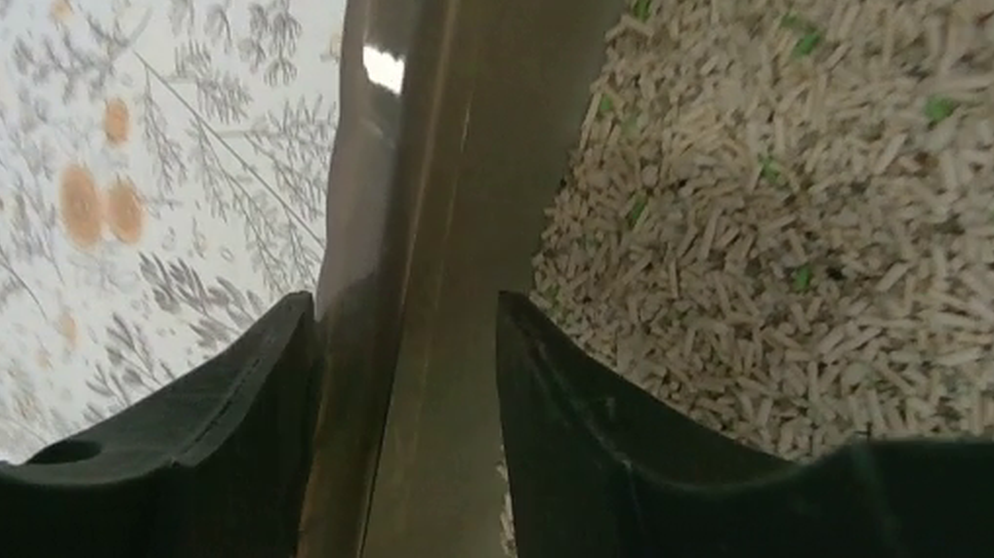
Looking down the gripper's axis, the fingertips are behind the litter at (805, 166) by 1.5 centimeters.
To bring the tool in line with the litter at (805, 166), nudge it right.
